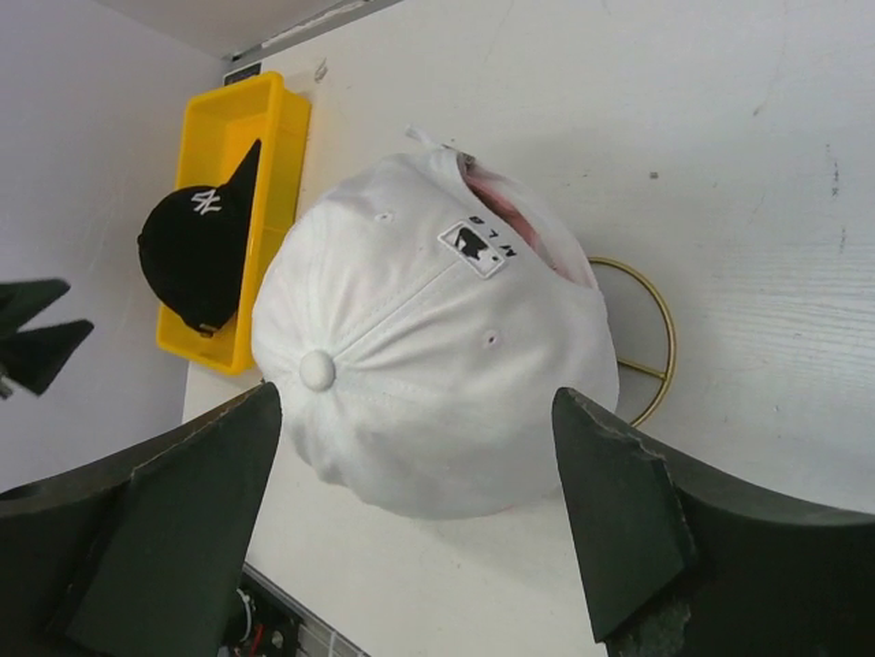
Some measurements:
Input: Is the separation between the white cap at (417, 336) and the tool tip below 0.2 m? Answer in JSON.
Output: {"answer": true}
